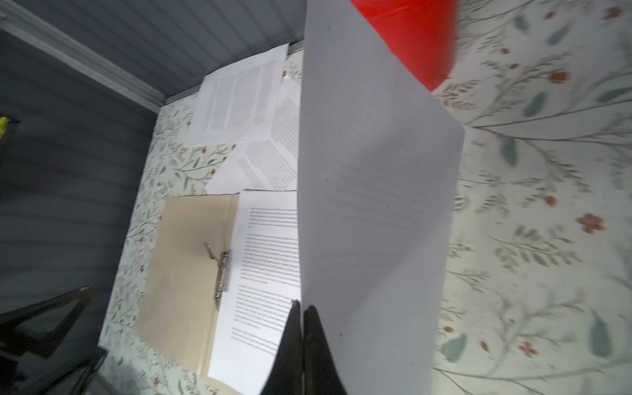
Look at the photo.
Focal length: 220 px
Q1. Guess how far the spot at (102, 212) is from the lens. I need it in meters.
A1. about 0.63 m

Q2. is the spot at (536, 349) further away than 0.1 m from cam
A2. yes

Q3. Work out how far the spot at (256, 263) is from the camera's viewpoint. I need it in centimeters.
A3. about 38 cm

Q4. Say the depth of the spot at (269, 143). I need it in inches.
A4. about 17 in

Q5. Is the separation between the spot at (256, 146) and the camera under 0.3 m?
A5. no

